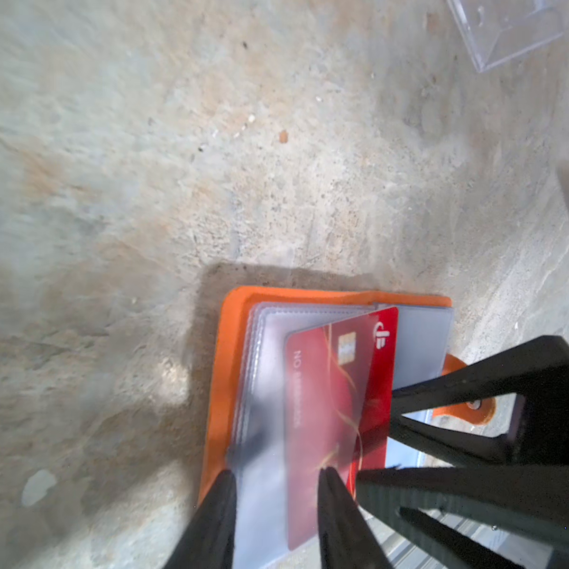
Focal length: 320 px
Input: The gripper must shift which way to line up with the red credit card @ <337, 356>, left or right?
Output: right
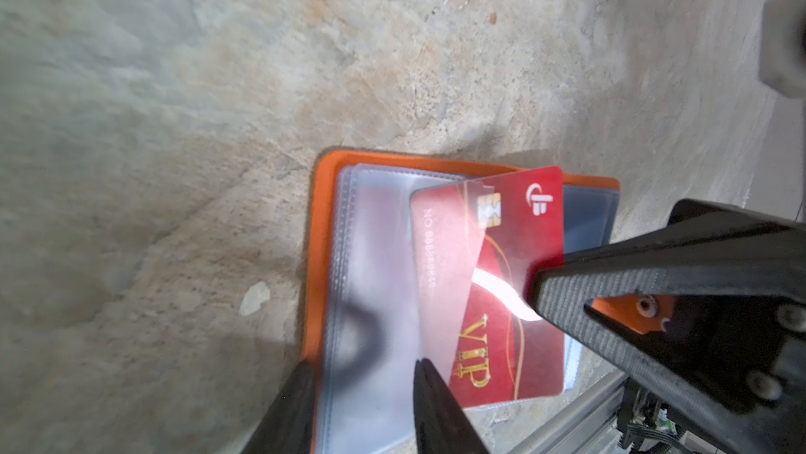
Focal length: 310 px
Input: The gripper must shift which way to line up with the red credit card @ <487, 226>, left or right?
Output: right
